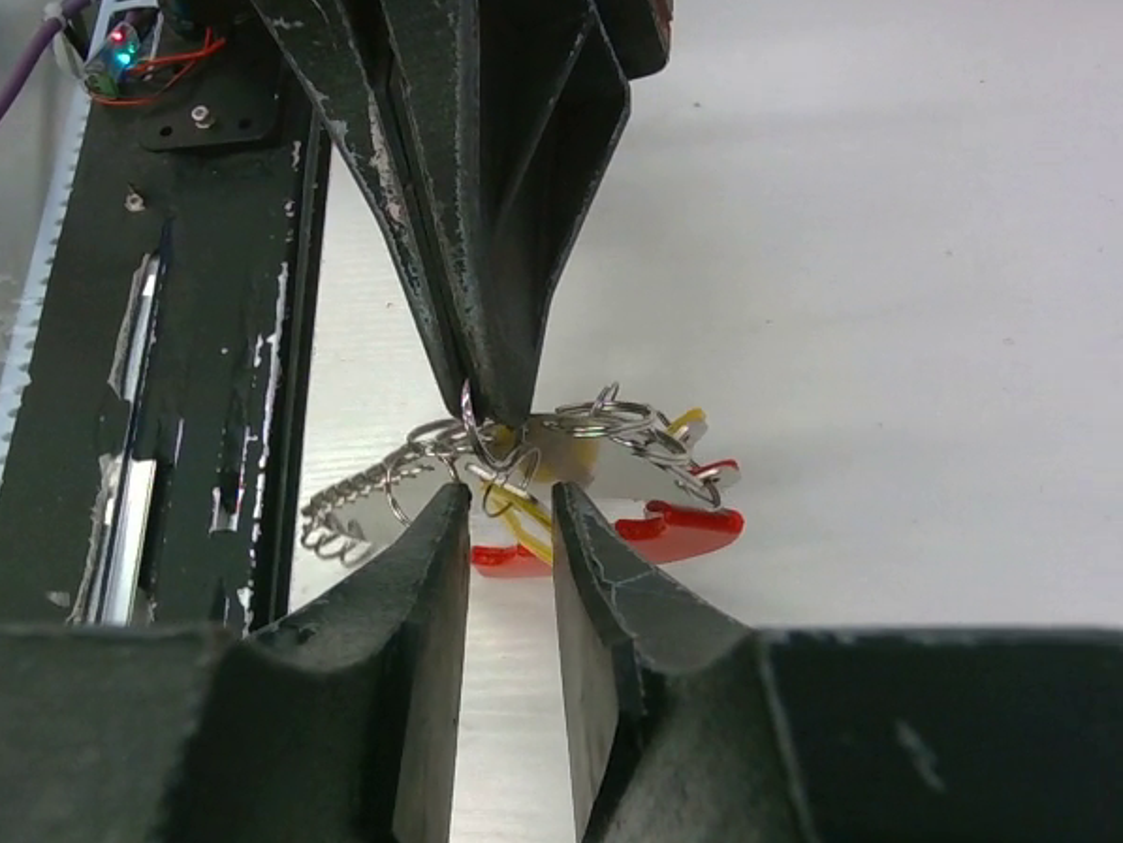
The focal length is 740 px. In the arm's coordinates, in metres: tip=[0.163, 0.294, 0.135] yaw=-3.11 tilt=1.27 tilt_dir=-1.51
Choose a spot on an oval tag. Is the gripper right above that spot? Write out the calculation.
Oval tag: pixel (570, 458)
Where the gripper would land: (518, 513)
Offset right in the image ≈ 0.012 m
Offset up in the image ≈ 0.012 m
Image right, in the arm's axes = (cos(yaw), sin(yaw)) = (cos(-3.11), sin(-3.11)) = (-1.000, -0.032)
Image up, in the arm's axes = (-sin(yaw), cos(yaw)) = (0.032, -1.000)
Move = offset right · image right + offset up · image up = 0.012 · (-1.000, -0.032) + 0.012 · (0.032, -1.000) = (-0.012, -0.012) m
Goal = tip + move = (0.163, 0.294) + (-0.012, -0.012) = (0.151, 0.282) m
Length of the move = √((-0.012)² + (-0.012)²) = 0.017 m
Lined up (within 0.02 m)? 0.017 < 0.02, so yes
